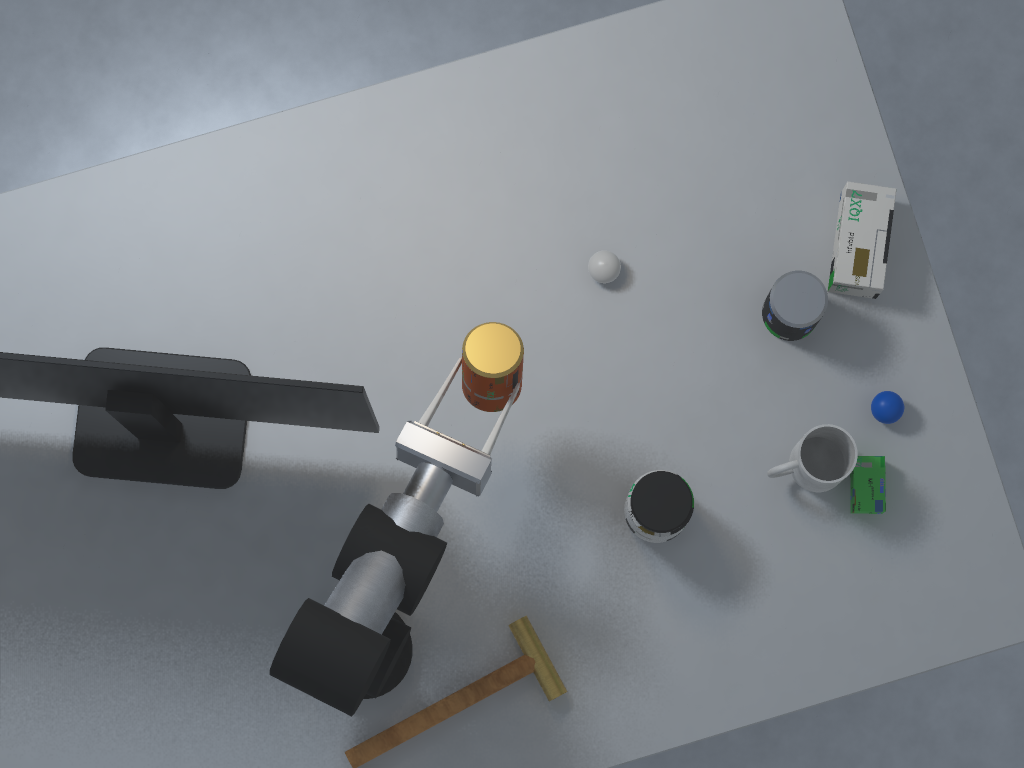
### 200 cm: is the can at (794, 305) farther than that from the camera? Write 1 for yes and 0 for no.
1

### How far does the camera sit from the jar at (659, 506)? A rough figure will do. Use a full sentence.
The jar at (659, 506) appears at a camera distance of 320 cm.

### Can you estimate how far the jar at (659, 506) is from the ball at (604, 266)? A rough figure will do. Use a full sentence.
Going straight from the ball at (604, 266) to the jar at (659, 506) covers 34 cm.

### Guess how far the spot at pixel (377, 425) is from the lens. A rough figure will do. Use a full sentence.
The spot at pixel (377, 425) has a depth from the camera of 320 cm.

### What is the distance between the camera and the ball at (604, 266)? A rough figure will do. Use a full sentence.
The estimated depth of the ball at (604, 266) from the camera is 333 cm.

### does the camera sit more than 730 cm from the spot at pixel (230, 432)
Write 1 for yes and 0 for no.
0

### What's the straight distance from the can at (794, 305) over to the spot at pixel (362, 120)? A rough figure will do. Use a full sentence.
A string stretched from the can at (794, 305) to the spot at pixel (362, 120) would measure 63 cm.

